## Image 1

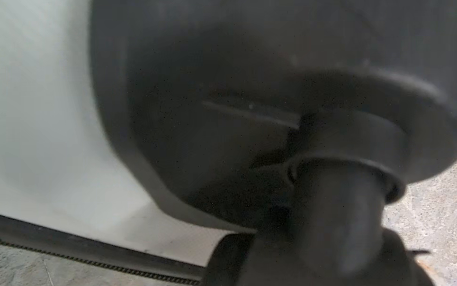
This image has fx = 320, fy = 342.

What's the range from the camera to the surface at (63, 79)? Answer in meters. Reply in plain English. The depth of the surface at (63, 79) is 0.069 meters.
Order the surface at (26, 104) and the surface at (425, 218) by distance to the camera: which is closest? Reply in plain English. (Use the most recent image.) Of the surface at (26, 104) and the surface at (425, 218), the one in front from the camera's view is the surface at (26, 104).
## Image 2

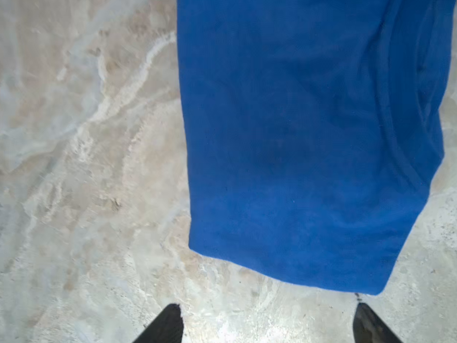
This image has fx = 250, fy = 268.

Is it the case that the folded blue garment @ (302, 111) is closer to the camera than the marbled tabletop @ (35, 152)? Yes
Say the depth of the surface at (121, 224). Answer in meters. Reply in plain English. The estimated depth of the surface at (121, 224) from the camera is 0.204 meters.
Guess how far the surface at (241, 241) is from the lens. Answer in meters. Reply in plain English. From where the picture was taken, the surface at (241, 241) is about 0.169 meters away.
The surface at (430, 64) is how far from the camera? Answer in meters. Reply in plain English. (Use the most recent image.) The camera sees the surface at (430, 64) at a depth of 0.151 meters.
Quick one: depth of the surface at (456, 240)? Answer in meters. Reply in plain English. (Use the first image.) The depth at the surface at (456, 240) is 0.245 meters.
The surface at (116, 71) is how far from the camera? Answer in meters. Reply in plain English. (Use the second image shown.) From where the picture was taken, the surface at (116, 71) is about 0.200 meters away.
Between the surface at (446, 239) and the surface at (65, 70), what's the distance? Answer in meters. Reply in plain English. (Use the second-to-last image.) Going straight from the surface at (446, 239) to the surface at (65, 70) covers 0.299 meters.
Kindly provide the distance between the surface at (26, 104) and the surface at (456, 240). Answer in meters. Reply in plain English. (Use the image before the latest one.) Taking depth into account, the surface at (26, 104) and the surface at (456, 240) are 0.310 meters apart.
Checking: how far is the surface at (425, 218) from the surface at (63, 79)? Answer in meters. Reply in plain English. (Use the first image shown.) Measured in 3D, the distance from the surface at (425, 218) to the surface at (63, 79) is 0.284 meters.
